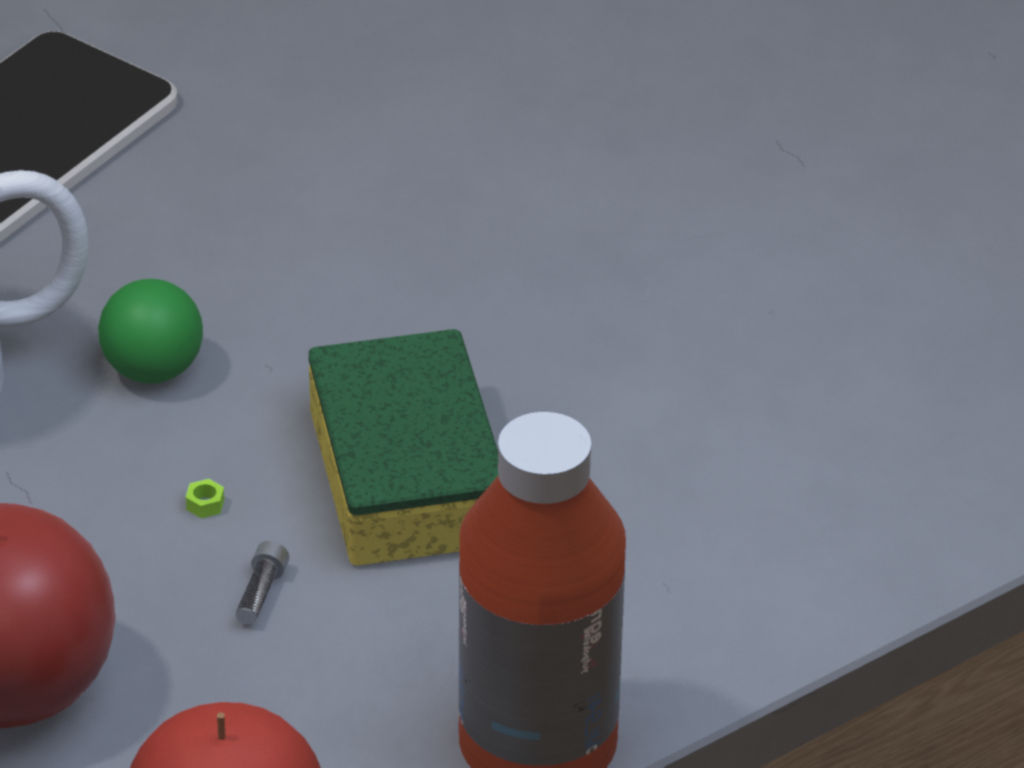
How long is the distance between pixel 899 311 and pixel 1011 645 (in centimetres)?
90.5

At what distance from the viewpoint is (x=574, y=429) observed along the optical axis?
127.5 centimetres

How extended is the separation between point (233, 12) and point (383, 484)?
342 mm

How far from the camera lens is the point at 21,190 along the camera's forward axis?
1.448 m

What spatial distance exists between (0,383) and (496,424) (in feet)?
0.622

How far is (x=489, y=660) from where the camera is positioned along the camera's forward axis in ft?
4.282

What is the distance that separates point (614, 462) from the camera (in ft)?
4.816

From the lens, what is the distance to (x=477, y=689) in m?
1.320

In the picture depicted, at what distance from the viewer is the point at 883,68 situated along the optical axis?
1.656 meters

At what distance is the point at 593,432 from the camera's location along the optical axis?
148.0cm

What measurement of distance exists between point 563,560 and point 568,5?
46.8 centimetres

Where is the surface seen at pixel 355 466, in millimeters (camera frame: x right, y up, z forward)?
(-57, -30, 1417)

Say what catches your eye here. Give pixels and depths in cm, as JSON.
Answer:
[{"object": "nut", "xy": [205, 492], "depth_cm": 144.9}, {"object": "bolt", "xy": [262, 579], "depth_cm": 140.5}]

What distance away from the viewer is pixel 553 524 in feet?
4.173

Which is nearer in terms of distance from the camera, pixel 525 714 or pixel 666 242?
pixel 525 714

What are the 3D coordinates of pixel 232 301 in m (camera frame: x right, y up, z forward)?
(-0.109, 0.032, 1.536)

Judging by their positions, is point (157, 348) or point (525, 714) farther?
point (157, 348)

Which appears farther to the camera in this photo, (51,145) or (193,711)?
(51,145)
